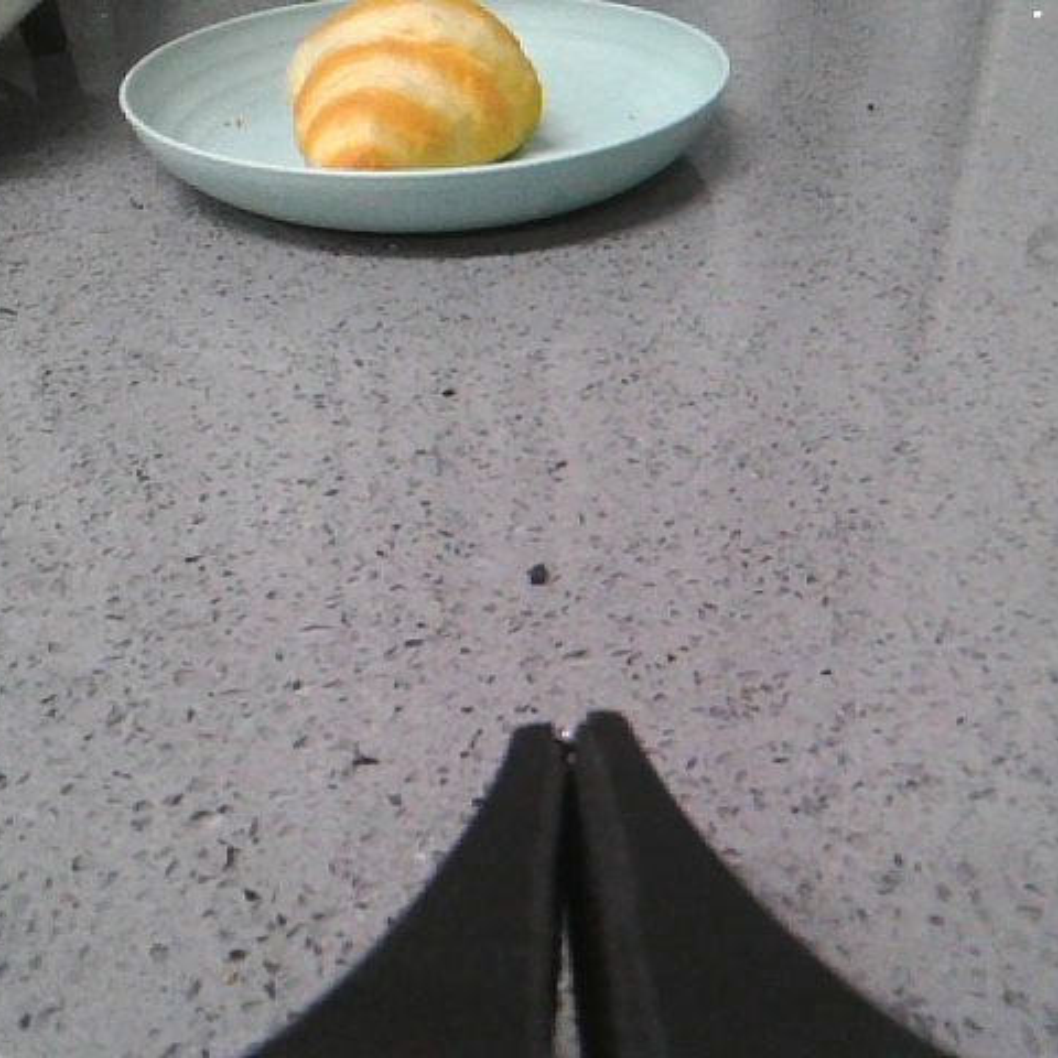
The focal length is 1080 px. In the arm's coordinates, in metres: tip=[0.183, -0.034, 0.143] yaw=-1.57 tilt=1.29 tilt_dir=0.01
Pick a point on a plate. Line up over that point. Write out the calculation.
Plate: pixel (635, 78)
Going straight down, the gripper lands at: (599, 992)
Offset right in the picture ≈ 0.026 m
Offset up in the picture ≈ 0.349 m
Picture right, in the arm's axes = (cos(yaw), sin(yaw)) = (cos(-1.57), sin(-1.57)) = (0.001, -1.000)
Picture up, in the arm's axes = (-sin(yaw), cos(yaw)) = (1.000, 0.001)
Move = offset right · picture right + offset up · picture up = 0.026 · (0.001, -1.000) + 0.349 · (1.000, 0.001) = (0.349, -0.026) m
New position = tip + move = (0.183, -0.034) + (0.349, -0.026) = (0.532, -0.060) m
Distance to move = √(0.349² + (-0.026)²) = 0.350 m
Already lined up (within 0.02 m)? 0.350 ≥ 0.02, so no
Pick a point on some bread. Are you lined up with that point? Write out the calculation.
Bread: pixel (400, 82)
Going straight down, the gripper lands at: (599, 992)
Offset right in the picture ≈ -0.049 m
Offset up in the picture ≈ 0.261 m
Picture right, in the arm's axes = (cos(yaw), sin(yaw)) = (cos(-1.57), sin(-1.57)) = (0.001, -1.000)
Picture up, in the arm's axes = (-sin(yaw), cos(yaw)) = (1.000, 0.001)
Move = offset right · picture right + offset up · picture up = -0.049 · (0.001, -1.000) + 0.261 · (1.000, 0.001) = (0.261, 0.049) m
New position = tip + move = (0.183, -0.034) + (0.261, 0.049) = (0.444, 0.015) m
Distance to move = √(0.261² + 0.049²) = 0.266 m
Lined up (within 0.02 m)? 0.266 ≥ 0.02, so no
